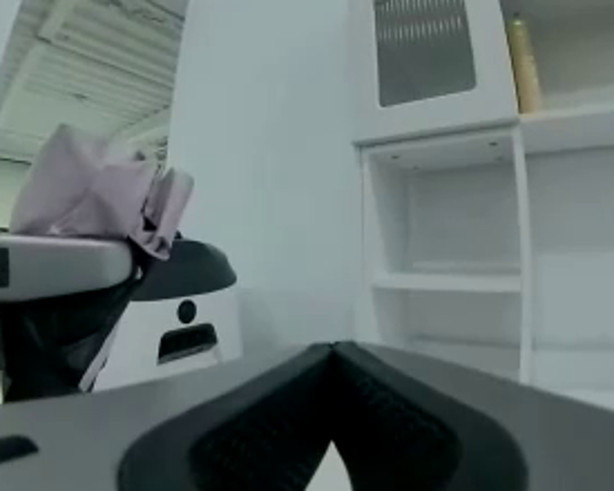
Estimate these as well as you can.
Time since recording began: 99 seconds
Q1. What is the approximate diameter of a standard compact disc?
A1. A standard compact disc is approximately 12 centimetres in diameter.

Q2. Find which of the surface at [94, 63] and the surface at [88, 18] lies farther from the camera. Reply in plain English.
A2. That would be the surface at [94, 63].

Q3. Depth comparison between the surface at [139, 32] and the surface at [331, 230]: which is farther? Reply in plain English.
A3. It's the surface at [139, 32].

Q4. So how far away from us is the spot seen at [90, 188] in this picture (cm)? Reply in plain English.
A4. 16.3 centimeters from the camera.

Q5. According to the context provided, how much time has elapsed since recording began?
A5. 99 seconds

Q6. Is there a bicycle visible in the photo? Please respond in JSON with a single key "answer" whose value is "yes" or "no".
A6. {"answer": "no"}

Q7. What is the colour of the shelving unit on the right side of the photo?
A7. White

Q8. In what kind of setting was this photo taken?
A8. The photo was taken indoors, in a room with a pale wall and a shelving unit.

